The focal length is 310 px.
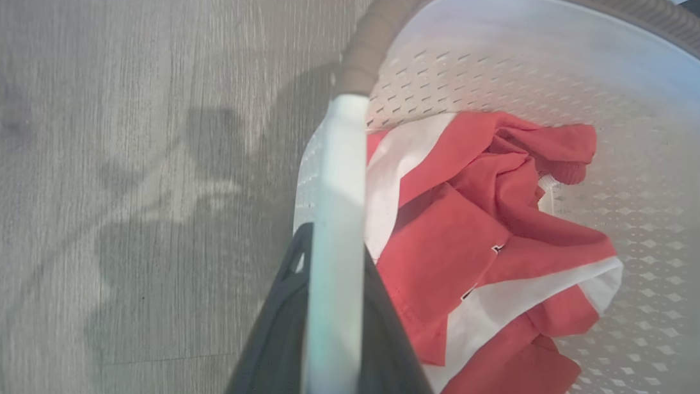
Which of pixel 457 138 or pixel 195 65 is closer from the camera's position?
pixel 457 138

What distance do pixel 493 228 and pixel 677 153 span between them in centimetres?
14.7

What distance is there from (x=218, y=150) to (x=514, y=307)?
22.1 centimetres

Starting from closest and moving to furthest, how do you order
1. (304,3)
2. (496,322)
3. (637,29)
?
(637,29) → (496,322) → (304,3)

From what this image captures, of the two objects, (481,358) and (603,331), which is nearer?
(481,358)

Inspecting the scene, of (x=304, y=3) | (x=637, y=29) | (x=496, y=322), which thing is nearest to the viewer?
(x=637, y=29)

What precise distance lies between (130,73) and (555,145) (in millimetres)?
312

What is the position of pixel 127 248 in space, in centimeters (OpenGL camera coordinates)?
(-15.4, -3.6, -20.9)

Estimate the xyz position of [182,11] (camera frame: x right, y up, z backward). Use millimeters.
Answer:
(-125, 138, -223)

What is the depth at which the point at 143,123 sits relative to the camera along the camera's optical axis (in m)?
0.214

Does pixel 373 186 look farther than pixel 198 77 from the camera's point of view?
No

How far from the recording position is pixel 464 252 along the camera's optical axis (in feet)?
0.609

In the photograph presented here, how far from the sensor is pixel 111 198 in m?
0.207

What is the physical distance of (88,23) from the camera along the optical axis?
0.205 m

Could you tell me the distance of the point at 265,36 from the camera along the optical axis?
0.792ft

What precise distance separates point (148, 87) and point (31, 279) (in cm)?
15.1

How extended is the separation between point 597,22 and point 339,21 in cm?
18.6

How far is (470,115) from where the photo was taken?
0.210 m

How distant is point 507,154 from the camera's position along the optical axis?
21.5cm

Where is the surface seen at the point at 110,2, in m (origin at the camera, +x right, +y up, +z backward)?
(-0.171, 0.139, -0.209)

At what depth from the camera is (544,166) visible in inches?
10.16

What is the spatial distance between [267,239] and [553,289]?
18.6 centimetres

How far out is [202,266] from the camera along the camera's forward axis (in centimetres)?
22.3
